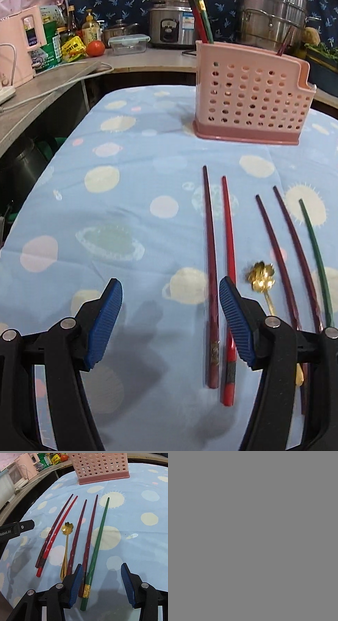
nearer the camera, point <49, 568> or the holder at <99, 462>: point <49, 568>
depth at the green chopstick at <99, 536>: 178 millimeters
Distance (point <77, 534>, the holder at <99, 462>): 244 millimeters
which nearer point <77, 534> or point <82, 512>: point <77, 534>
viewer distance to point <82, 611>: 115 millimeters
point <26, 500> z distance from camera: 558 millimeters
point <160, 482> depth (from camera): 217 millimeters
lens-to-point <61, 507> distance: 284 millimeters
